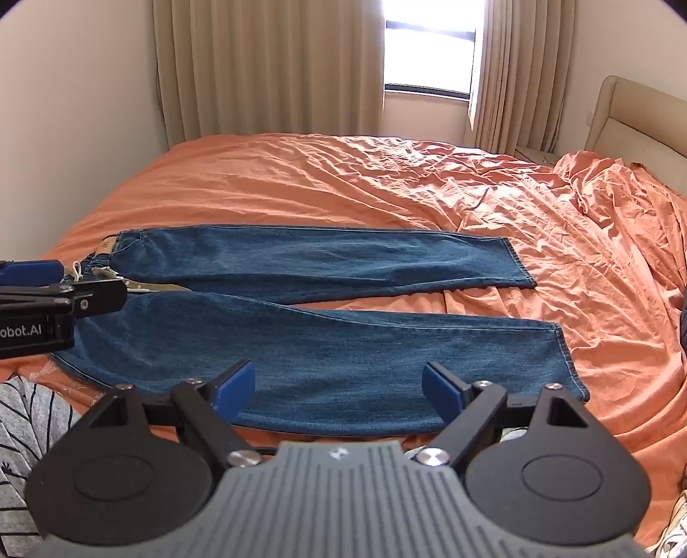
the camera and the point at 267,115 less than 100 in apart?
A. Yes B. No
A
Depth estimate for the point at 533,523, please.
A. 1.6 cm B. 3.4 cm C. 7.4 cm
B
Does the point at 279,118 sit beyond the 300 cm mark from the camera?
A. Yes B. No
B
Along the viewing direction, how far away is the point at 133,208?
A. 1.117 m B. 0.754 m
B
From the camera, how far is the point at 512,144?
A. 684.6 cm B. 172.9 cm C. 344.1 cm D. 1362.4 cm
B
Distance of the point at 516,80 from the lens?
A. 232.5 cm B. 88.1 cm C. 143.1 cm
C
